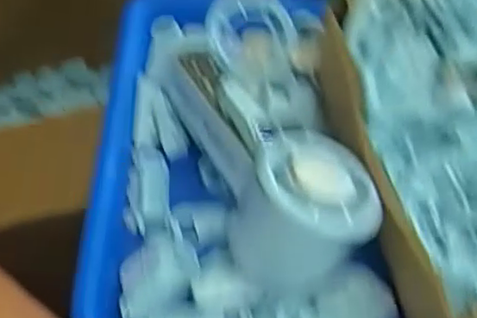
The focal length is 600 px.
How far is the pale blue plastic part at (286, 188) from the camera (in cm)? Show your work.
Opposite edges: (206, 57), (299, 291)
True size ≈ 13.5 cm
Size in pixels = √((299 - 206)² + (291 - 57)²) = 252 px
Distance from the camera = focal length · true size / size in pixels = 600 · 13.5 / 252 = 32.1 cm
